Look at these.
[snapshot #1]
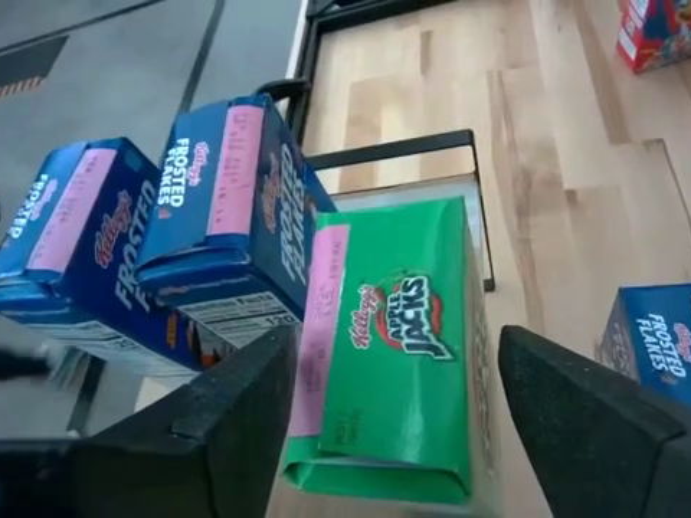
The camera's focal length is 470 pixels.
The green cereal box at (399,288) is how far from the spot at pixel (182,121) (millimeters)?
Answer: Roughly 113 millimeters.
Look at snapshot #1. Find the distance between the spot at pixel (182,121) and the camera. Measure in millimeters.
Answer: Roughly 172 millimeters.
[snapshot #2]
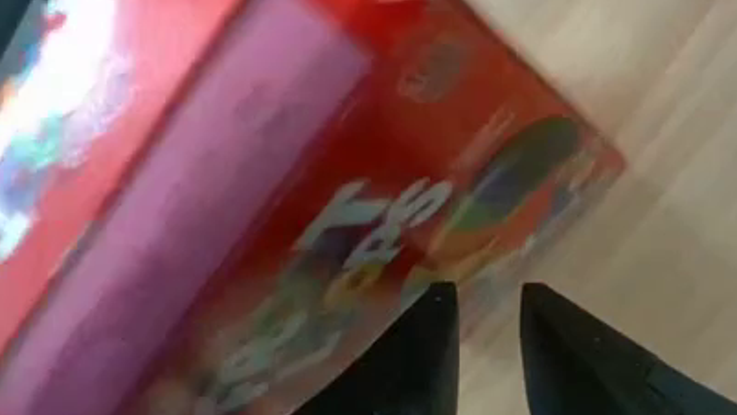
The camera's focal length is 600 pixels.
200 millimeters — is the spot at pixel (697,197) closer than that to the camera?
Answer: yes
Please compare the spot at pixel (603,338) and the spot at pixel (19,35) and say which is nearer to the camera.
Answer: The spot at pixel (603,338), it seems.
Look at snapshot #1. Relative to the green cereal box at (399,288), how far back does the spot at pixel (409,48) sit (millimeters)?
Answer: The gap is 473 millimeters.
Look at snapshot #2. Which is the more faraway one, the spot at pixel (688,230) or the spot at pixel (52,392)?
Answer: Looks like the spot at pixel (688,230).
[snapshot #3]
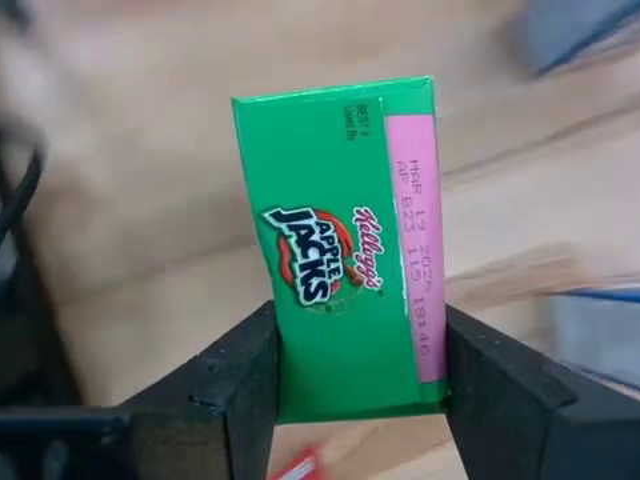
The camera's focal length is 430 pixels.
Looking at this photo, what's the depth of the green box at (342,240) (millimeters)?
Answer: Roughly 83 millimeters from the viewpoint.
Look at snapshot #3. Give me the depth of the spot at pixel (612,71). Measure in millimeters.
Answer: 267 millimeters or so.
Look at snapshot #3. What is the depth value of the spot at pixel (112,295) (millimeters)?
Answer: That's 228 millimeters.
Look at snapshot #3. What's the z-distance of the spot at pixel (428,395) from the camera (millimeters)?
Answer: Depth: 86 millimeters.
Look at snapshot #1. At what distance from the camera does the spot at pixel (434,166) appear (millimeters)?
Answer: That's 276 millimeters.
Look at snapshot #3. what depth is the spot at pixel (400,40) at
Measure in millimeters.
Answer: I'd estimate 253 millimeters.
